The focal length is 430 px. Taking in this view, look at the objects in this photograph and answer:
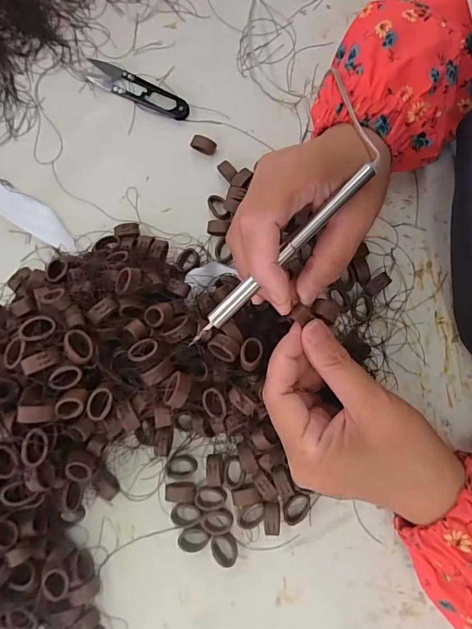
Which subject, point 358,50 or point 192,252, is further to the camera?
point 192,252

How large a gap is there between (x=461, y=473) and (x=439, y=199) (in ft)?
0.656

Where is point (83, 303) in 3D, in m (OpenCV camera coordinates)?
(-0.099, -0.013, 0.301)

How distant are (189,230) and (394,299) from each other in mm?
171

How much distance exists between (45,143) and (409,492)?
373 millimetres

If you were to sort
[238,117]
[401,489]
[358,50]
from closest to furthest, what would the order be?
1. [401,489]
2. [358,50]
3. [238,117]

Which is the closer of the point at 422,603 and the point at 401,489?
the point at 401,489

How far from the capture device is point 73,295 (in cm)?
30.3

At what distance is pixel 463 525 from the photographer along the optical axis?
0.716ft

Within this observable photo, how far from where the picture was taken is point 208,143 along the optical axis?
1.119ft

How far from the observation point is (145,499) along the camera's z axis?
337 mm

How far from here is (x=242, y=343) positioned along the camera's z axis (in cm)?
29.2

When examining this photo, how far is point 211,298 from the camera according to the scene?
0.313 metres

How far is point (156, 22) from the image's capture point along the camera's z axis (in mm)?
362

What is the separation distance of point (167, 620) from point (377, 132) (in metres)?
0.350

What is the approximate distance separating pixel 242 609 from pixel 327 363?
18.8 cm

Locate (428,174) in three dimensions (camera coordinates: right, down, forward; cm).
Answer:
(15.6, -11.6, 31.4)

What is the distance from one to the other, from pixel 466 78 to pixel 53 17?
358mm

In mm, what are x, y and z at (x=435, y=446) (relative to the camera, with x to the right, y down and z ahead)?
(108, 66, 229)

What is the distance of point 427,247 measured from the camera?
313 mm

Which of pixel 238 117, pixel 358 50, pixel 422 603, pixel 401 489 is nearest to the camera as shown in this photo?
pixel 401 489

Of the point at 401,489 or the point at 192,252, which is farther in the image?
the point at 192,252

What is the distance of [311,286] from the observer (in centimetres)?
24.1
